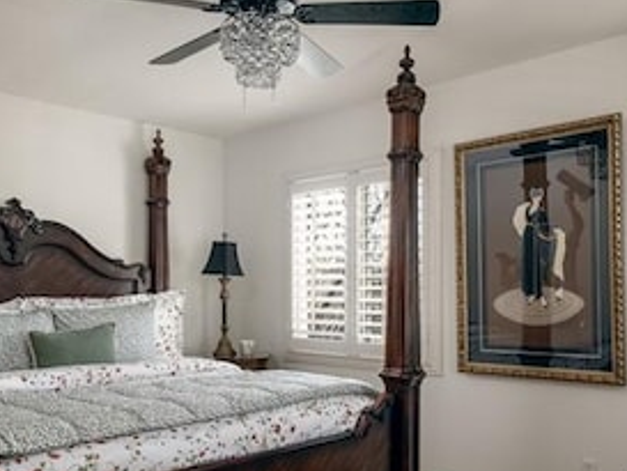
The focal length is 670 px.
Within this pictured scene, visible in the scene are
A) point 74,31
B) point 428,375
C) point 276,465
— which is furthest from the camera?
point 428,375

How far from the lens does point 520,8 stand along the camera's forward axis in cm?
307

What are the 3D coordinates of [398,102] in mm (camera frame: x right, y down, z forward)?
(398, -614, 3202)

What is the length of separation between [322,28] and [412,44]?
20.1 inches

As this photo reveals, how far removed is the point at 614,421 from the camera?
328 cm

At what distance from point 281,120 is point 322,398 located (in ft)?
8.35

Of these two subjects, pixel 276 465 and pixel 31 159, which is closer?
pixel 276 465

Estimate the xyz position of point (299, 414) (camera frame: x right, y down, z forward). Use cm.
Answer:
(-6, 78, 280)

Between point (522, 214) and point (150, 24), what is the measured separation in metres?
2.15

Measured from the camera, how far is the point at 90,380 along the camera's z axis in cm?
320

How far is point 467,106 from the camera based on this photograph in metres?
4.00

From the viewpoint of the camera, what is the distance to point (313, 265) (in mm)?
4811

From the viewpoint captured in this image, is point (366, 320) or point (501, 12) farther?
point (366, 320)

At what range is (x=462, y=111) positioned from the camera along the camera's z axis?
402 cm

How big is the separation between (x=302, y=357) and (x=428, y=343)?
3.68 ft

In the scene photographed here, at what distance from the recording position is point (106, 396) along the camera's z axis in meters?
2.58

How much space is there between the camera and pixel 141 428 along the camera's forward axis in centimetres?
226

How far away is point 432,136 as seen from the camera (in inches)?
163

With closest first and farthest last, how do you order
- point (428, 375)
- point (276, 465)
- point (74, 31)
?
1. point (276, 465)
2. point (74, 31)
3. point (428, 375)

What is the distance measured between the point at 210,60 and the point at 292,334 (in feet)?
6.97

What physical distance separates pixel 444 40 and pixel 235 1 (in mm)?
1404

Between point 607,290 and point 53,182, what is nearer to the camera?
point 607,290

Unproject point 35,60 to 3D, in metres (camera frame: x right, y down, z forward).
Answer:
(-1.48, -0.92, 3.64)
